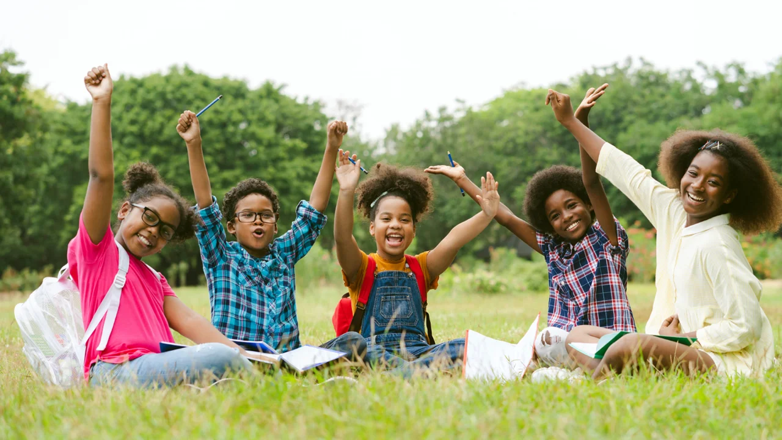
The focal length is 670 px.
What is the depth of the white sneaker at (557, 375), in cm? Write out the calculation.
Opposite edges: (531, 375), (583, 373)
Physical span across the view ≈ 29.4 cm
Span in pixels = √((583 - 531)² + (375 - 373)²) = 52 px
Distance = focal length · physical span / span in pixels = 670 · 29.4 / 52 = 378.8 cm
